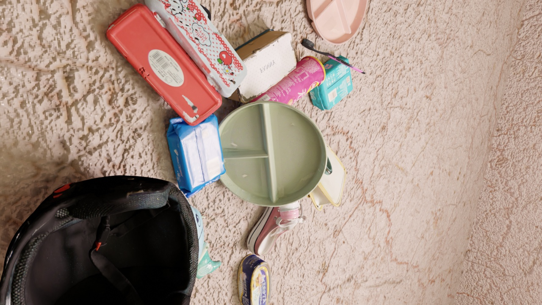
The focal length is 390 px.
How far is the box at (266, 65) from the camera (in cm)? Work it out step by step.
Edges: (228, 98), (295, 57)
Physical size parallel to the image plane ~ 15.6 cm
Size in the image = sqrt((295 - 228)**2 + (98 - 57)**2) = 79 px
Distance = focal length * physical size / size in the image = 390 * 15.6 / 79 = 77.0 cm
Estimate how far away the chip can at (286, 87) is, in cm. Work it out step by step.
Edges: (252, 102), (309, 56)
Physical size parallel to the image plane ~ 15.7 cm
Size in the image = sqrt((309 - 252)**2 + (102 - 56)**2) = 73 px
Distance = focal length * physical size / size in the image = 390 * 15.7 / 73 = 83.9 cm
